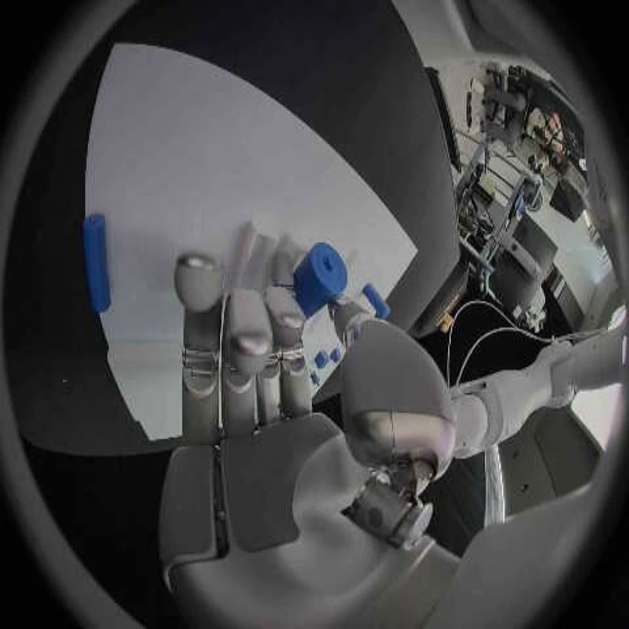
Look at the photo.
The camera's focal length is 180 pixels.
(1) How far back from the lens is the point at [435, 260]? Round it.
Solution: 35 cm
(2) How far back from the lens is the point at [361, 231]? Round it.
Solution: 17 cm
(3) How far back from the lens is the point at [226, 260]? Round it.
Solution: 12 cm
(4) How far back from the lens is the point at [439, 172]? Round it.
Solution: 18 cm
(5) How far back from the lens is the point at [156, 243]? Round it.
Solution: 8 cm
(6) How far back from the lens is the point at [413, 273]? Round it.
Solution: 32 cm
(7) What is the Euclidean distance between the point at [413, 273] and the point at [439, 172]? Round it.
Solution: 17 cm
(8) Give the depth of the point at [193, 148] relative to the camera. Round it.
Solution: 7 cm
